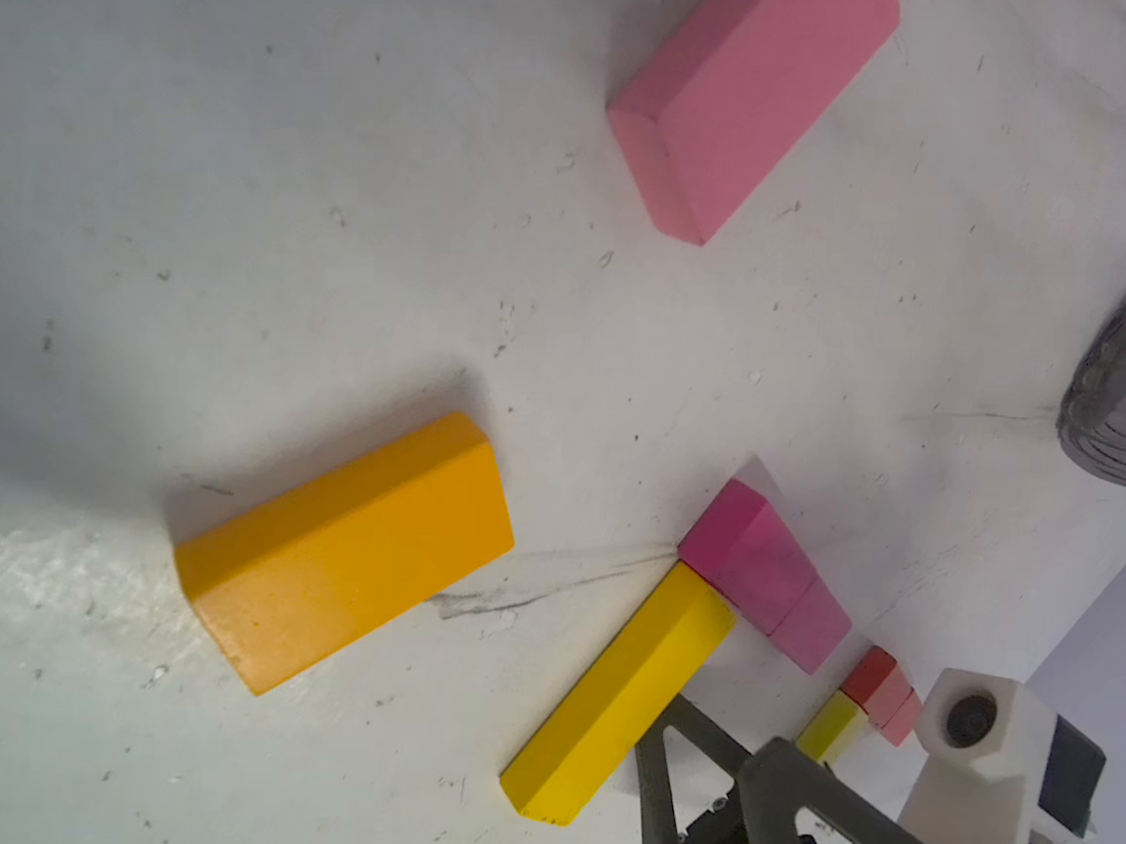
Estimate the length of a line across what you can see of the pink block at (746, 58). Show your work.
Real size ≈ 3.2 cm
Edge pixels: (692, 11), (816, 121)
Size in pixels = √((816 − 692)² + (121 − 11)²) = 166 px
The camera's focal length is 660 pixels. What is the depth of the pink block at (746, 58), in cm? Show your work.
Depth = focal length × real size / size in pixels = 660 × 3.2 / 166 = 12.7 cm
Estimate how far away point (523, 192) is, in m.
0.122
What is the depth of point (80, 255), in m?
0.091
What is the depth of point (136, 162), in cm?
9.0
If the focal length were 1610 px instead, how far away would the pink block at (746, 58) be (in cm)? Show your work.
Depth = focal length × real size / size in pixels = 1610 × 3.2 / 166 = 31.0 cm
